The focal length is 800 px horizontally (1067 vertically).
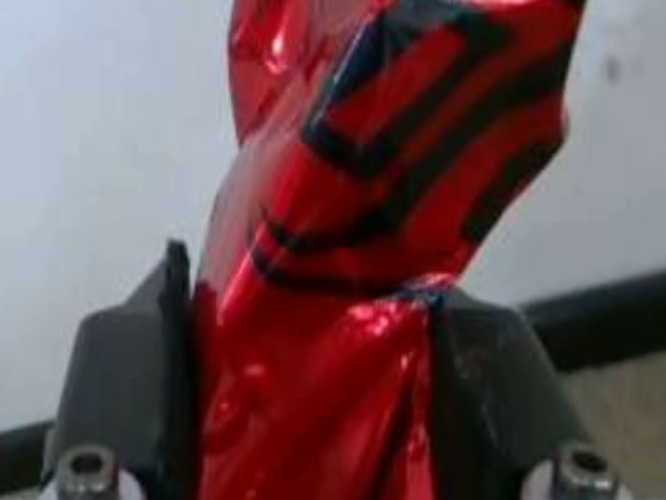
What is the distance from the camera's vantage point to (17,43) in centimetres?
36.6

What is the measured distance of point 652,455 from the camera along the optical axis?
1.642 feet

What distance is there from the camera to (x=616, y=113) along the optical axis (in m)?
0.412

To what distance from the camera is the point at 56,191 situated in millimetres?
423

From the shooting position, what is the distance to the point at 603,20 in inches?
15.07

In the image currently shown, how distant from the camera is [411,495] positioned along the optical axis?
0.356 feet

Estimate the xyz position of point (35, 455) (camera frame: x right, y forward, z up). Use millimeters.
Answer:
(-222, 567, -115)

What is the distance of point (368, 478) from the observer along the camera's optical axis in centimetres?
10.7

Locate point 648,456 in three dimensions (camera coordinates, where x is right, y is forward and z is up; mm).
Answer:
(185, 502, -94)

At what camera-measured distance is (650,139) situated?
42.4 centimetres

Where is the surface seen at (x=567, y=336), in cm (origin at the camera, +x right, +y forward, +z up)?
(14.1, 51.3, -4.1)

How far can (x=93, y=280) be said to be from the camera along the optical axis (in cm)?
46.7

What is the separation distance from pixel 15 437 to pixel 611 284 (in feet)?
1.343
